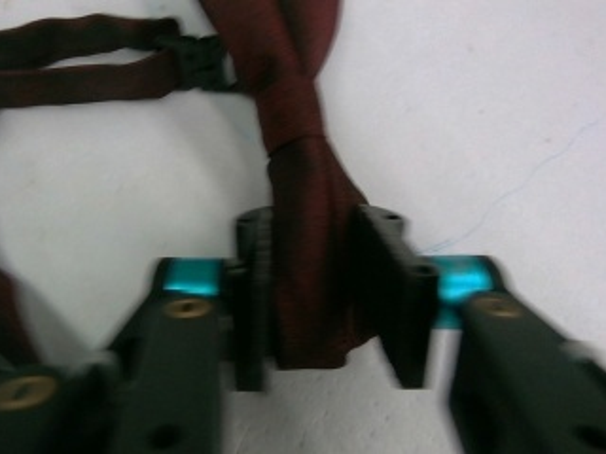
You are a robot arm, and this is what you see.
the point at (8, 335) depth (from camera) (centimeters): 8.5
the point at (82, 112) camera distance (centimeters): 11.6
true distance the point at (8, 335) to the point at (201, 265) (centimeters): 5.0
